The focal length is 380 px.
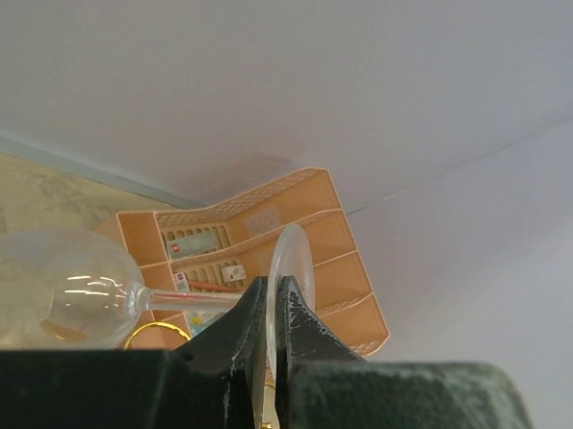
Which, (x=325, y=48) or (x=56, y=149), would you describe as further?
(x=56, y=149)

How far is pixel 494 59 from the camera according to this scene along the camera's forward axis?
55.2 centimetres

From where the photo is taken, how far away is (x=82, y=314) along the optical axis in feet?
0.530

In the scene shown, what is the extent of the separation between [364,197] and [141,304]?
2.625 ft

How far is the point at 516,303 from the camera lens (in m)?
0.733

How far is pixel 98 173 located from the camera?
63.4 centimetres

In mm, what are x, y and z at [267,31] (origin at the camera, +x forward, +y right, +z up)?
(457, -23, 223)

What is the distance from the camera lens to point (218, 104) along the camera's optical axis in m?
0.557

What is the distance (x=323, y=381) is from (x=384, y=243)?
36.52 inches

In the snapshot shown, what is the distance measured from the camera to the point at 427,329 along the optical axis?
32.36 inches

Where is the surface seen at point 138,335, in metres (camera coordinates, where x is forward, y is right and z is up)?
(0.543, -0.215, -0.175)

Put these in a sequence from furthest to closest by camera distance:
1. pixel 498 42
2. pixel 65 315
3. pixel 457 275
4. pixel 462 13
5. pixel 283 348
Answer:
pixel 457 275
pixel 498 42
pixel 462 13
pixel 65 315
pixel 283 348

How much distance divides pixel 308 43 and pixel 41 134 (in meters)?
0.406

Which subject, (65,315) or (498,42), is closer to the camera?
(65,315)

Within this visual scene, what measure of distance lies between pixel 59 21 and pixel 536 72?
676mm

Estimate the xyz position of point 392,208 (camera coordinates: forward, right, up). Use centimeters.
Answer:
(93.3, 26.6, 1.6)

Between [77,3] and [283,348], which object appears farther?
[77,3]

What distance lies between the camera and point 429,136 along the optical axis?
2.357ft

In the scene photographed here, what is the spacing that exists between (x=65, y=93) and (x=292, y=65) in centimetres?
30.0

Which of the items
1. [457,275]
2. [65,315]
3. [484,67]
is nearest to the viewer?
[65,315]

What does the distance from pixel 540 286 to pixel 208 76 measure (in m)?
0.719

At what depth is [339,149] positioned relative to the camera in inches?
28.28

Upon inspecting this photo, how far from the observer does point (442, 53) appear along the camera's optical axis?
1.731 ft
